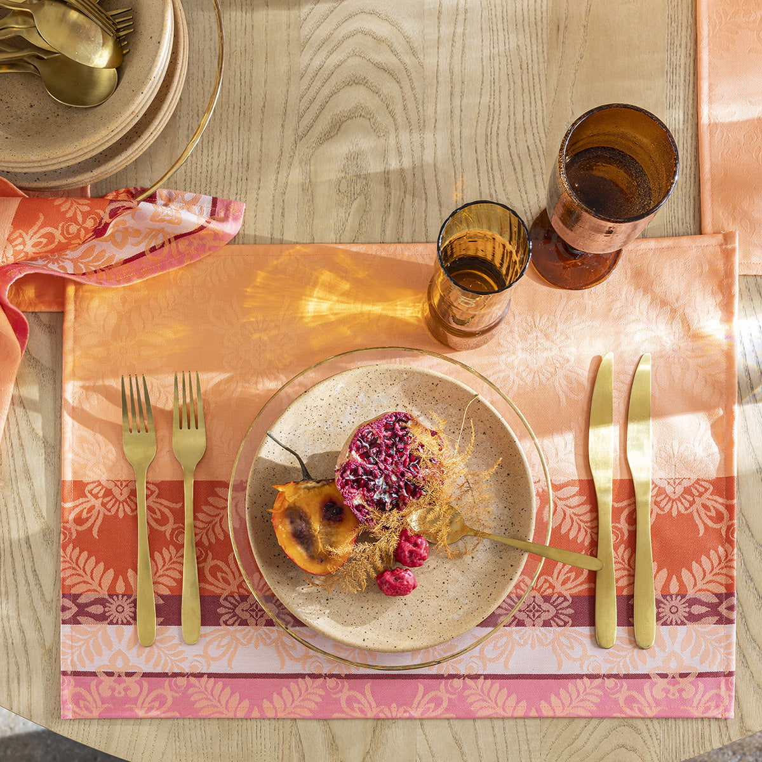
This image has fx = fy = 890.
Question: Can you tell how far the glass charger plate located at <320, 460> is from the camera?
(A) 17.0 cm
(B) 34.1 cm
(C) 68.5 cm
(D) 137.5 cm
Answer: C

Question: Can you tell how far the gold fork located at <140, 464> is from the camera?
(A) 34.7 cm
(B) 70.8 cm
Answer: B

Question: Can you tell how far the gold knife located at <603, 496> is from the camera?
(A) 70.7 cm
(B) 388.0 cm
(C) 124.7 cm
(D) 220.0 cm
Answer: A

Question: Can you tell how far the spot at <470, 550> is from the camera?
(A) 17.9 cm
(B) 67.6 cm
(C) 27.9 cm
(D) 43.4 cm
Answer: B

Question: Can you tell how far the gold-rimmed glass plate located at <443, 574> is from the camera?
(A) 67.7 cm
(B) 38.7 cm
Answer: A

